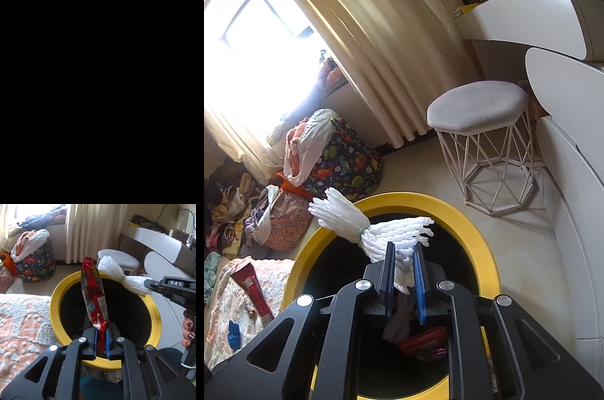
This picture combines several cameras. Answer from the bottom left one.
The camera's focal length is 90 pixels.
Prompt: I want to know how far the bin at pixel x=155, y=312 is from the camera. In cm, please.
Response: 22 cm from the camera.

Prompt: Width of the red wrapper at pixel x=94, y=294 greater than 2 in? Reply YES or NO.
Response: NO.

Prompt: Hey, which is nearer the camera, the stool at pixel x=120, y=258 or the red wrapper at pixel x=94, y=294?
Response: Should be the red wrapper.

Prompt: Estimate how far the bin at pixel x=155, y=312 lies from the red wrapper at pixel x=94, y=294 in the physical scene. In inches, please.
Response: Around 8 in.

